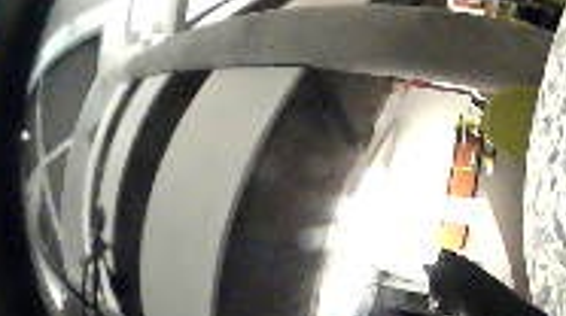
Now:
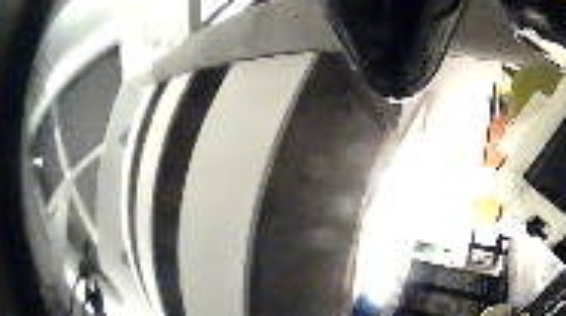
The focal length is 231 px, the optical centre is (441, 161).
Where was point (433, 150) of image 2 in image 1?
[400, 175]
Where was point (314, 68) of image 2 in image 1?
[299, 82]
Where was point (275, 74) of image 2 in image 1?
[258, 83]
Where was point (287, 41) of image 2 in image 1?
[276, 54]
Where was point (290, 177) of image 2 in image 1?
[265, 188]
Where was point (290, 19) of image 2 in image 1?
[281, 31]
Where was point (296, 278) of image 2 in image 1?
[264, 295]
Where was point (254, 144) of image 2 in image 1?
[232, 150]
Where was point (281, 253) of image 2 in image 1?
[250, 267]
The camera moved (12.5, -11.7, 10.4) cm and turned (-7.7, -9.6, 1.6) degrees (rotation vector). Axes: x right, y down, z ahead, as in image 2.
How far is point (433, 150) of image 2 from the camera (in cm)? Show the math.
Same point in image 1: (400, 175)
Lens distortion: small
Corrected for the turn = (400, 175) rotated by (7.7, 9.6, -1.6) degrees = (439, 144)
Parallax in x = 439 - 433 = 6 px, too small to triangulate
Estimated depth ≈ 508.5 cm
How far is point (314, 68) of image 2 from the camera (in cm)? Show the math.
Same point in image 1: (299, 82)
Lens distortion: too large to triangulate
Estimated depth ≈ 177.9 cm
